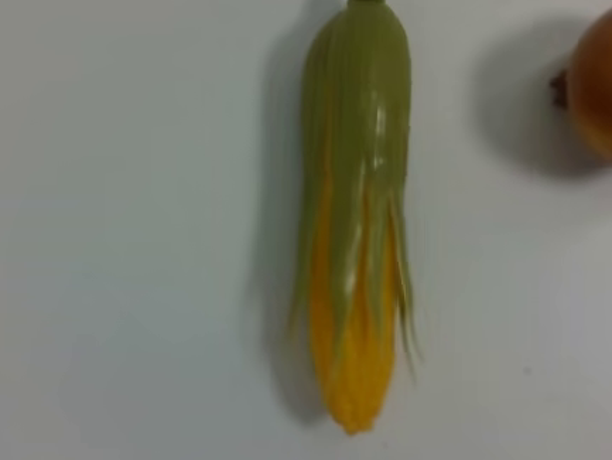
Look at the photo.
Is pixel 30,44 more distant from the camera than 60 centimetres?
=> No.
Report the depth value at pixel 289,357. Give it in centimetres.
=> About 38.6 centimetres.
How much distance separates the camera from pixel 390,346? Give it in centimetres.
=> About 34.4 centimetres.
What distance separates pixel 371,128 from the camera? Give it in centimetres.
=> About 33.2 centimetres.
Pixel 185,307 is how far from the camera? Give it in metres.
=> About 0.379 metres.
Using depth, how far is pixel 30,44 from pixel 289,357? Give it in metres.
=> About 0.178 metres.
